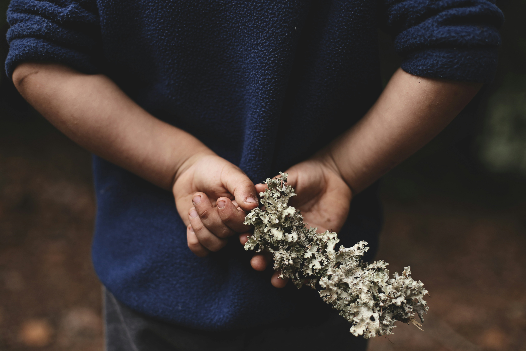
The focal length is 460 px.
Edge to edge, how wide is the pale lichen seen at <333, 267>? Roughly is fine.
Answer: 59 millimetres.
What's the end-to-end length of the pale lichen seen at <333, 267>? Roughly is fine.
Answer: 180 millimetres.
